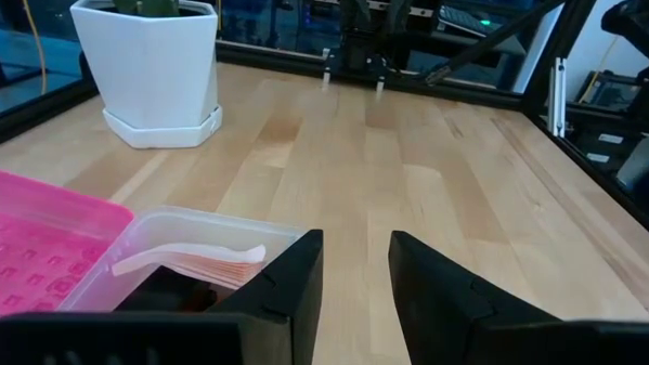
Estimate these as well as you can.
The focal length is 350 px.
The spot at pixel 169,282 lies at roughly 7.4 inches from the camera.
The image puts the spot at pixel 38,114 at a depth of 15.8 inches.
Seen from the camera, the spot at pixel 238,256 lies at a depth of 8.1 inches.
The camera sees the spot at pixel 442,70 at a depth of 27.4 inches.
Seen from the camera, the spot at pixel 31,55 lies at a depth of 118.8 inches.
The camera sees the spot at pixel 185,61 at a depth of 13.8 inches.
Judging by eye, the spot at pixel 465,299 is 2.5 inches from the camera.
